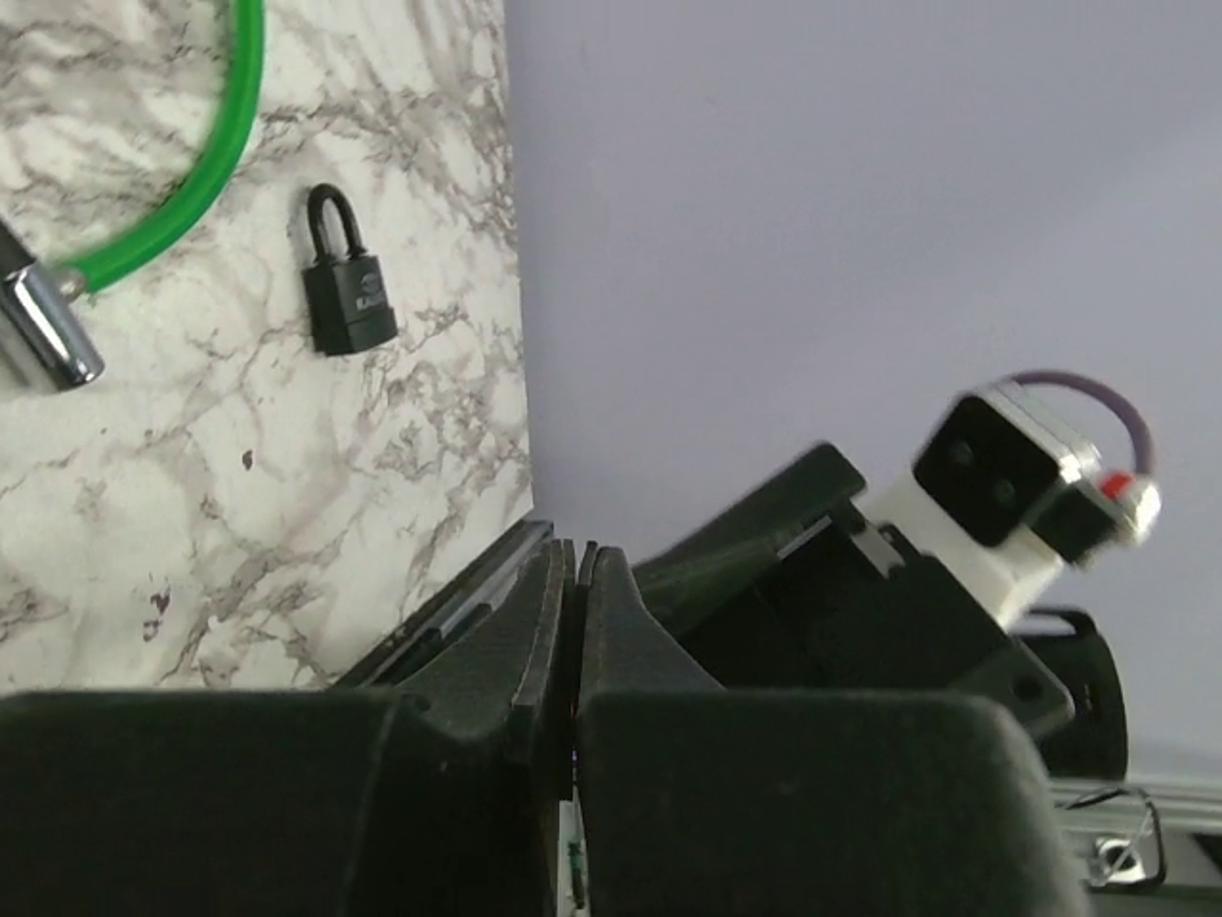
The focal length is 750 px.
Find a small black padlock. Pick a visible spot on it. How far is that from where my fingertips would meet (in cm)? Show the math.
Where the fingertips would meet: at (583, 562), depth ≈ 14.9 cm
Small black padlock: at (346, 291), depth ≈ 39.9 cm
Forward = object depth - fingertip depth = 39.9 - 14.9 = 25.0 cm
Right of the fingertips ≈ -13.8 cm
Down from the fingertips ≈ -11.3 cm
Total distance = √(forward² + right² + down²) = √(25.0² + (-13.8)² + (-11.3)²) = 30.7 cm
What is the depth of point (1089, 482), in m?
0.209
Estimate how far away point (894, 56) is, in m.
0.691
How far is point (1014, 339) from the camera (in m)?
0.722
